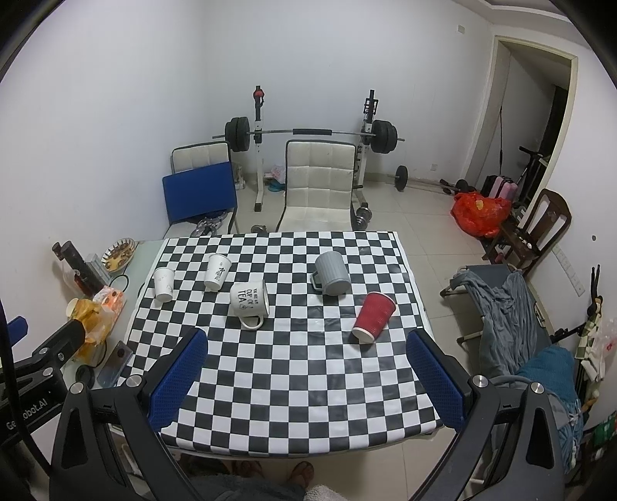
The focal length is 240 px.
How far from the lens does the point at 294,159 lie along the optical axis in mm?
1264

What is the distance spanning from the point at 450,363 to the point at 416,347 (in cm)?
2.4

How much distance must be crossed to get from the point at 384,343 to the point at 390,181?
2.477 meters

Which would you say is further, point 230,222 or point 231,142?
point 231,142

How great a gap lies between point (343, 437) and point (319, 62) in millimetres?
2503

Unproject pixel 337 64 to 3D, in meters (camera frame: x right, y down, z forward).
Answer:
(0.287, -1.813, 1.622)

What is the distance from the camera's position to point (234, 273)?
2.350ft

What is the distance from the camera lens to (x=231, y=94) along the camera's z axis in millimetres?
1753

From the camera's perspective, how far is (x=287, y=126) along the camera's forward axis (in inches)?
81.48

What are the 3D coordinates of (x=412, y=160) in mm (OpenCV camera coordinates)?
(1243, -1185, 2410)

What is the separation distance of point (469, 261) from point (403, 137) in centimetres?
148.0

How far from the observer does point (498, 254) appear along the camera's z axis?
1.802 meters

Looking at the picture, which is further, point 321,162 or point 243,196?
point 243,196

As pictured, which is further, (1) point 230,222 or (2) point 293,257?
(1) point 230,222

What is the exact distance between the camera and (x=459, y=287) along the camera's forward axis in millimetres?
1503

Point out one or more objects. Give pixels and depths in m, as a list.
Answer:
- red cup (373, 316): 0.552 m
- checkered table (293, 389): 0.492 m

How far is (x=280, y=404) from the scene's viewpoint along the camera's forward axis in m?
0.465

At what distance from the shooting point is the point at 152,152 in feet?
3.424
